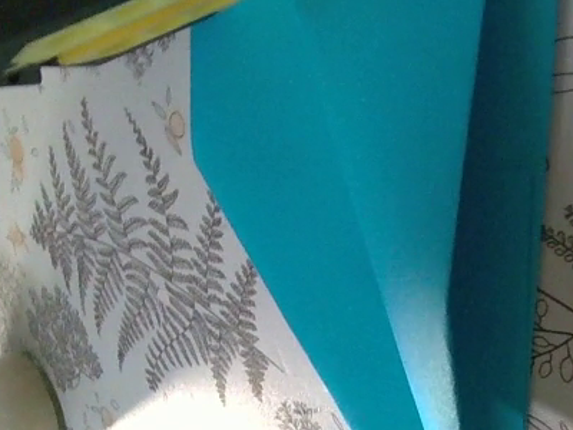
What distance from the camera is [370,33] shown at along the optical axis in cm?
11.0

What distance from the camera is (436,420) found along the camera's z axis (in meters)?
0.11

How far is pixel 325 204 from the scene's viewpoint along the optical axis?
0.419 feet

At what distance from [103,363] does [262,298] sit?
11.5 cm

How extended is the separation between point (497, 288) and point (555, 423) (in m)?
0.03

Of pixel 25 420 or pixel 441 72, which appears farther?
pixel 25 420

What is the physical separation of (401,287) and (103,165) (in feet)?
0.42

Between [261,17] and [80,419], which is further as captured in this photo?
[80,419]

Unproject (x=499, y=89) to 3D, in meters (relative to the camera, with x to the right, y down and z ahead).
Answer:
(0.036, -0.021, 0.093)

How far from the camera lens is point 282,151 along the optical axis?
5.33 inches

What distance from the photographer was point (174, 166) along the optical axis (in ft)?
0.56

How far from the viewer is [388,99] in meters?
0.11

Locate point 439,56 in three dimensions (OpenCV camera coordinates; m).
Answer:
(0.027, -0.028, 0.100)

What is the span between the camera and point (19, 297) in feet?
0.96

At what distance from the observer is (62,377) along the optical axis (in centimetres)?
27.3

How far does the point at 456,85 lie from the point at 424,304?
0.142ft

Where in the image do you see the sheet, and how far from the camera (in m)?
(370, 207), 0.118 m

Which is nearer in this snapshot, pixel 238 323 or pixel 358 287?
pixel 358 287
